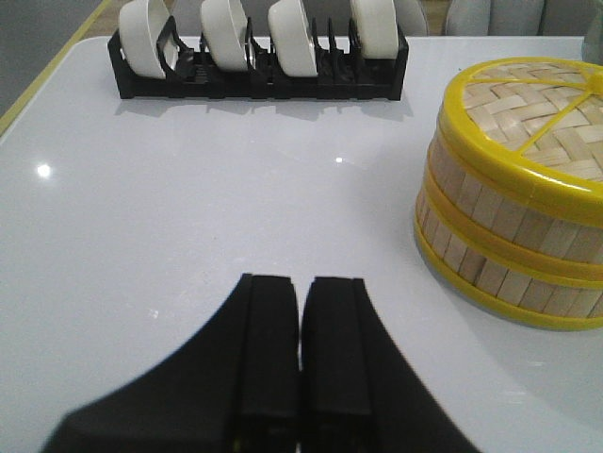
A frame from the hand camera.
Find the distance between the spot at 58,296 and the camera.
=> 40.6 centimetres.
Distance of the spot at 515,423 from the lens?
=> 33.3 centimetres.
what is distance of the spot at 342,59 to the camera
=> 72.5 centimetres.
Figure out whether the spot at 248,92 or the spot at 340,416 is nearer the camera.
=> The spot at 340,416.
